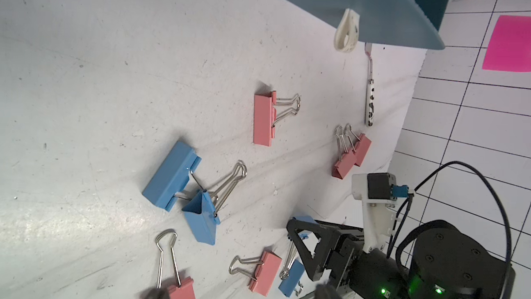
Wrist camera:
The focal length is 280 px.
**Question:** Sweeping a sheet leftward across the whole view, which ends up covered last: the small blue clip located at <167, 183> or the pink clip located at <350, 155>?
**Answer:** the small blue clip

**Question:** Would you disagree or agree with calling it a mistake to say the small blue clip located at <167, 183> is right of the gripper from the camera's view?
**Answer:** agree

**Question:** By the rule that equal-sized things look smaller with distance, which of two equal-sized objects at these positions would seem smallest, the pink clip located at <350, 155> or the small blue clip located at <167, 183>?
**Answer:** the pink clip

**Question:** If a background remover erased everything farther away than the nearer of the small blue clip located at <167, 183> and the pink clip located at <350, 155>, would the small blue clip located at <167, 183> survive?
**Answer:** yes

